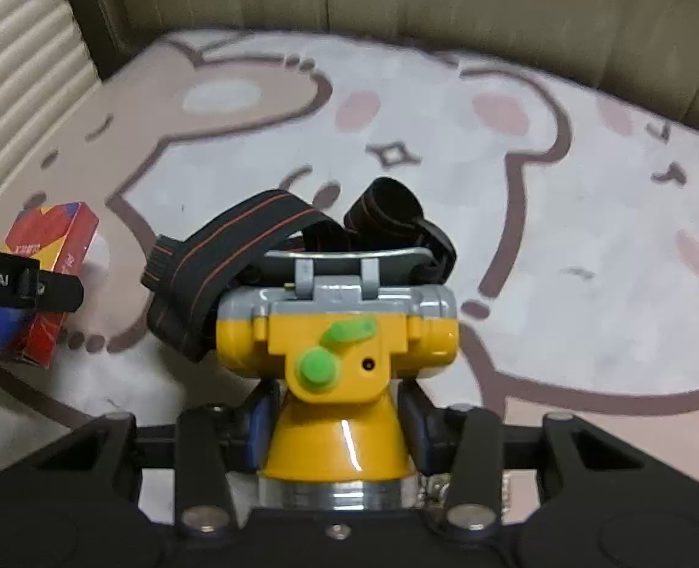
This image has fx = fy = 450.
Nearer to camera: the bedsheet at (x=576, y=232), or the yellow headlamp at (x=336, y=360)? the yellow headlamp
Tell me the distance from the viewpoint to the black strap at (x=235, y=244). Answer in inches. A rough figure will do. approx. 5 inches
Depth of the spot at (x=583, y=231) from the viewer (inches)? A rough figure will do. approx. 10 inches
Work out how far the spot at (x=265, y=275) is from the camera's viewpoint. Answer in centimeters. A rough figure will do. approx. 12 centimeters
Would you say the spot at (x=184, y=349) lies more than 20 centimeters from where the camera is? no
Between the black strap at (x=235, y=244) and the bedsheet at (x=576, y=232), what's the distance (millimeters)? approx. 209 millimeters
